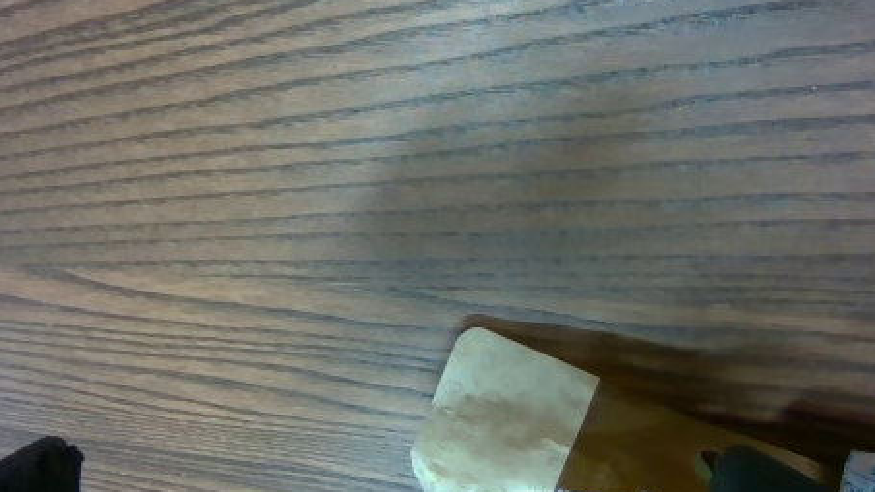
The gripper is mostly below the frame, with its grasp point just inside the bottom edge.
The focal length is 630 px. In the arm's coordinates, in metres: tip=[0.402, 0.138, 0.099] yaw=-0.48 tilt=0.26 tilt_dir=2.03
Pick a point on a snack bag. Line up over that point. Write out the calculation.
Snack bag: pixel (560, 465)
Where the gripper would land: (485, 268)
Offset right in the image: about 0.025 m
Offset up in the image: about -0.047 m
Image right, in the arm's axes = (cos(yaw), sin(yaw)) = (cos(-0.48), sin(-0.48)) = (0.887, -0.462)
Image up, in the arm's axes = (-sin(yaw), cos(yaw)) = (0.462, 0.887)
Move = offset right * image right + offset up * image up = 0.025 * (0.887, -0.462) + (-0.047) * (0.462, 0.887) = (0.000, -0.053) m
New position = tip + move = (0.402, 0.138) + (0.000, -0.053) = (0.402, 0.085) m
Length of the move = sqrt(0.000^2 + (-0.053)^2) = 0.053 m
Lined up before moving (within 0.02 m)? 0.053 >= 0.02, so no
